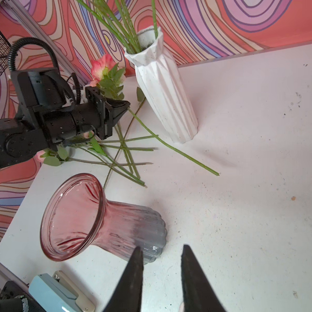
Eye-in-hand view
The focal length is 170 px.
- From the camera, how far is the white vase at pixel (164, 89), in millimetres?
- ~317 mm
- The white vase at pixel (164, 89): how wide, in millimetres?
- ~75 mm
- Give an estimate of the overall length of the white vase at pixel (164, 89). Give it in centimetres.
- ~24.1 cm
